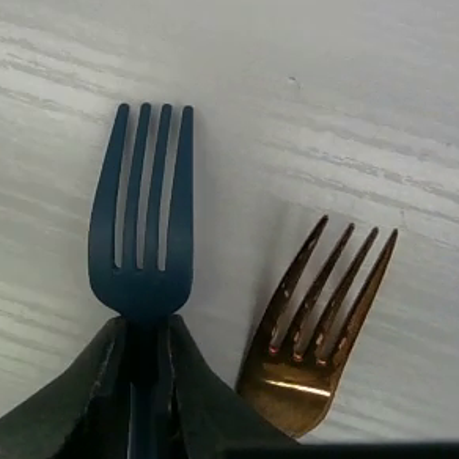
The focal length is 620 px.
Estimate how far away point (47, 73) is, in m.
0.140
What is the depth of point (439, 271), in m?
0.147
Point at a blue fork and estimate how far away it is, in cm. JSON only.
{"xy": [145, 291], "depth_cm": 13.7}
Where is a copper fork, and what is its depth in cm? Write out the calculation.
Location: (293, 368)
Opposite edges: (268, 302), (356, 338)
Apparent span = sqrt((356 - 268)**2 + (338 - 302)**2) = 95 px
Physical span ~ 2.3 cm
Distance = focal length * physical span / apparent span = 620 * 2.3 / 95 = 15.0 cm
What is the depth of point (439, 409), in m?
0.153
